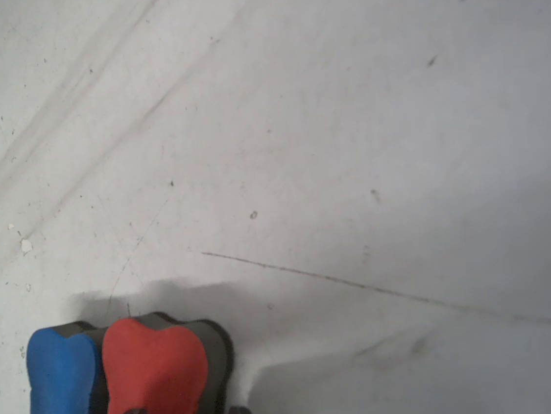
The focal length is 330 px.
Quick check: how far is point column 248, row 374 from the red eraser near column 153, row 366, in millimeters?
33 mm

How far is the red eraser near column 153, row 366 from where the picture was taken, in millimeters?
89 mm

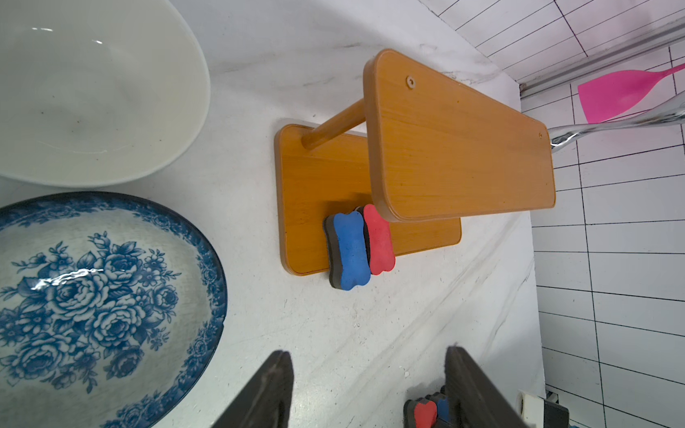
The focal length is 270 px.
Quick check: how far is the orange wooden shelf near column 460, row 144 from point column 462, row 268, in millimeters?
304 mm

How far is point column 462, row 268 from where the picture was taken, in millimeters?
447 mm

